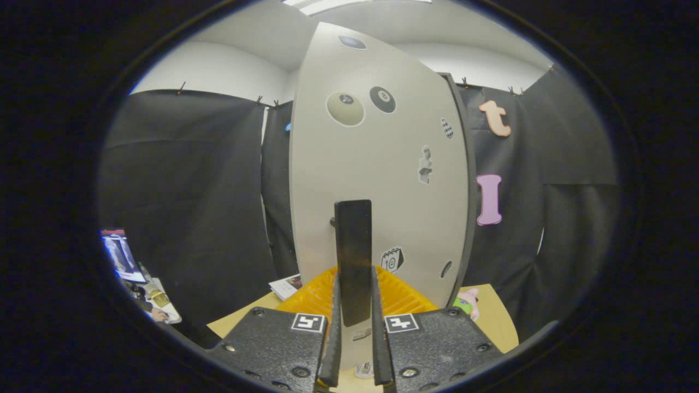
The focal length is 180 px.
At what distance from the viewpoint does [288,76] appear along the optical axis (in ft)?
4.696

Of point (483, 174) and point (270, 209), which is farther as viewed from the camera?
point (270, 209)

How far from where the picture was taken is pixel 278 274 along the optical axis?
1180 mm

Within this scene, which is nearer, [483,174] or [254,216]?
[483,174]

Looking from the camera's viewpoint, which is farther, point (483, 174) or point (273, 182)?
point (273, 182)

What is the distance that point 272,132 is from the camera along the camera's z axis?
1137 millimetres

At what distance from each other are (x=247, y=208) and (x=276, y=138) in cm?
61.4

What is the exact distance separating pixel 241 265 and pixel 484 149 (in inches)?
69.57

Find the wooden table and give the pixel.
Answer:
[494,322]

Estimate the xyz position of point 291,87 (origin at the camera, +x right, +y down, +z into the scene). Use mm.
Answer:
(-678, -1370, 1418)

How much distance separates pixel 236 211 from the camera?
0.972 metres

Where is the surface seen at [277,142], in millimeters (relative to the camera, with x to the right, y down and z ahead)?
(-561, -470, 1135)

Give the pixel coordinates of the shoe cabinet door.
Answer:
(377, 164)

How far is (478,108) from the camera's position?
73.9 centimetres

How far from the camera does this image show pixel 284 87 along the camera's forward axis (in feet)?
4.710

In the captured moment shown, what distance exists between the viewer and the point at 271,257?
1168mm

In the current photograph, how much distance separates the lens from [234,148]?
949 mm

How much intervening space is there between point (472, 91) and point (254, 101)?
1612 millimetres

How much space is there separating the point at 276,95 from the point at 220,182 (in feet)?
4.007
